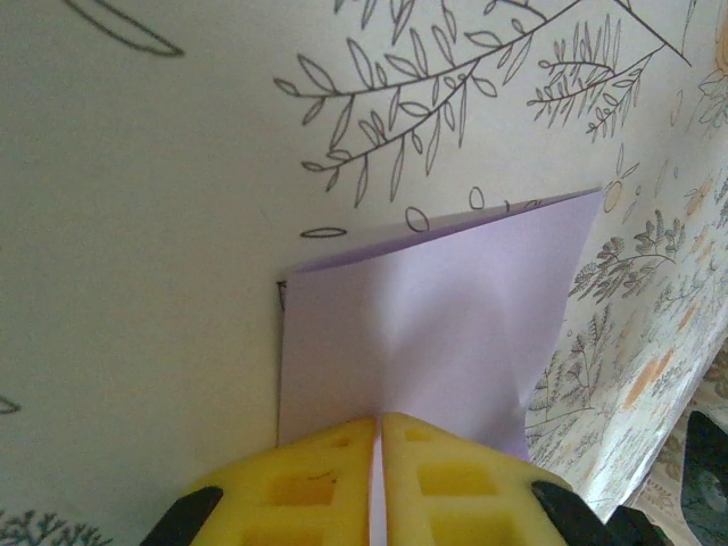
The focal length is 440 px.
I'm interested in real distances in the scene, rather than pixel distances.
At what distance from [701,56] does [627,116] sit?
0.04 m

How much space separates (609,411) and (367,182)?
0.25m

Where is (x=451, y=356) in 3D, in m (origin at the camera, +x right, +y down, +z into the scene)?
(0.019, 0.019, 0.103)

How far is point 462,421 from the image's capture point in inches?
4.84

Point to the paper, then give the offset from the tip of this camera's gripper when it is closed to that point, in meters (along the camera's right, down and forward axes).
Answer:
(445, 330), offset (0.015, -0.022, 0.003)

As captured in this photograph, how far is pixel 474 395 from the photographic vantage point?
0.396 ft

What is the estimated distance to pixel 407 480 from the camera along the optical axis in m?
0.07

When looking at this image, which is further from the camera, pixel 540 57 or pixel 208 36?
pixel 540 57

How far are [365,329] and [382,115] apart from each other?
3.6cm

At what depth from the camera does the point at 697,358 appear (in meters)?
0.42

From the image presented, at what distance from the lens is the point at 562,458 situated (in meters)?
0.22

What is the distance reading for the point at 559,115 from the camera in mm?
90

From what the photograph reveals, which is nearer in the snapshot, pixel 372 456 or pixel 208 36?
pixel 208 36

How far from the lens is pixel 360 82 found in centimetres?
5.7

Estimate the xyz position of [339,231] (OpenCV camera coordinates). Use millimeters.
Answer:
(-4, -6, 65)

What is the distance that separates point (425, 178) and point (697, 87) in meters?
0.12

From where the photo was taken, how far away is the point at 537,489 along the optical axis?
2.42 inches

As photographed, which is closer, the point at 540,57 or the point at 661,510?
the point at 540,57
